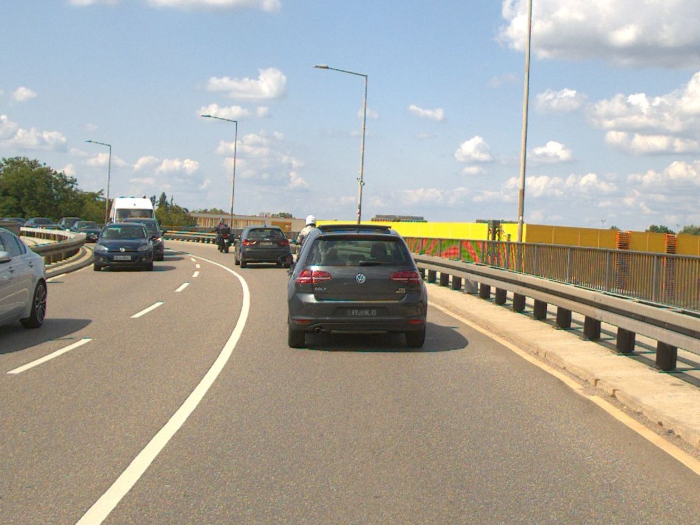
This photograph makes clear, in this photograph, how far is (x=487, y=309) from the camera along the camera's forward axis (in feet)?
54.6

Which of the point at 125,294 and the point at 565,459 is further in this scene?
the point at 125,294

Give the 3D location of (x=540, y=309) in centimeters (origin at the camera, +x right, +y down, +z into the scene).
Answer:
(295, 70, 1507)

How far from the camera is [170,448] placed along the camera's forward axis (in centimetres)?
677

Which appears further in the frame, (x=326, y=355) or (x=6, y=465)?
(x=326, y=355)

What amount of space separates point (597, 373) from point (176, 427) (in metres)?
4.32

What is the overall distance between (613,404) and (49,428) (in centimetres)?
457

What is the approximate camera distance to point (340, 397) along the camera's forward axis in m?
8.62

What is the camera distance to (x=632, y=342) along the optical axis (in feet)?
36.3

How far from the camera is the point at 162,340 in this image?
42.4 ft

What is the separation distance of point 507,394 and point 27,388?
434cm

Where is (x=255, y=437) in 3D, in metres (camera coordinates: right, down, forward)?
(-0.67, 1.19, 7.16)

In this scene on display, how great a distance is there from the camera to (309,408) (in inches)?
323

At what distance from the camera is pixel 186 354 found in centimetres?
1162

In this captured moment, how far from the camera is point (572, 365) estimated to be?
414 inches

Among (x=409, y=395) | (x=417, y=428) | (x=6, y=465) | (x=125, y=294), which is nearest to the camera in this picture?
(x=6, y=465)

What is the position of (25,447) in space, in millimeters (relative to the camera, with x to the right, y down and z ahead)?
(-2194, 1188, 6905)

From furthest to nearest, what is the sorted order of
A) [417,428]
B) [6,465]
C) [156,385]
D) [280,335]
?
[280,335] → [156,385] → [417,428] → [6,465]

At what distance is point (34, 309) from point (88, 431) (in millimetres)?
7759

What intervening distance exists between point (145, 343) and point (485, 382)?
193 inches

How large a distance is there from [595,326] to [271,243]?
2130 centimetres

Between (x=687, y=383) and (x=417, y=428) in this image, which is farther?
(x=687, y=383)

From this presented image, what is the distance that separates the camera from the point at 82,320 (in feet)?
50.5
